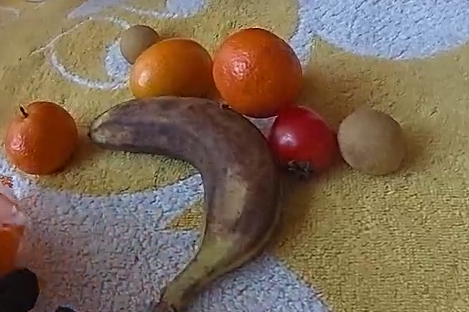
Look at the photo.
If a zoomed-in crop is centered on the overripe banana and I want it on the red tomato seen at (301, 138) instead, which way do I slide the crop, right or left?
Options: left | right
right
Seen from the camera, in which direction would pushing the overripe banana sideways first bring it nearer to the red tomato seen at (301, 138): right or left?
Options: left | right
right
